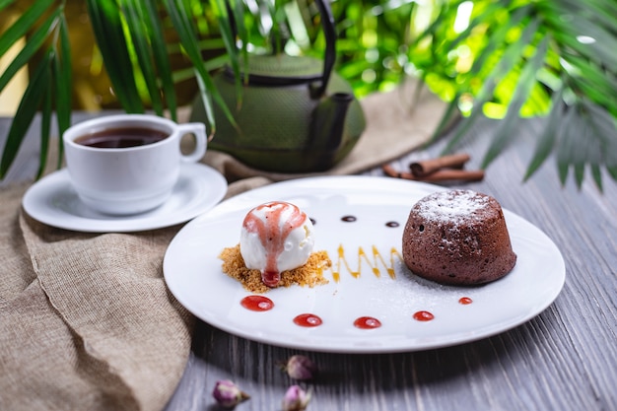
1. Work out how far the spot at pixel (45,342) is from the camera's viewpoint. Use inches.
Maybe 24.6 inches.
2. I'm checking: the white teacup further than 65 inches from the camera?
no
3. Looking at this photo, what's the depth of the teapot lid? Use inches.
Looks like 33.2 inches.
4. Camera-to-white plate at (365,289) range? Use inches.
Somewhere near 26.3 inches.
5. Depth to the scoop of ice cream, please. Use inches.
Around 26.2 inches.
6. Has the white saucer got more than 10 inches of space between it and the camera?
yes
7. In three-dimensional space, how far apart are the scoop of ice cream at (276,239) and the white plate at (365,289)? Use inches.
It's about 2.6 inches.
8. what depth is the cinnamon stick at (437,174) at
Use inches.
I'd estimate 34.3 inches.
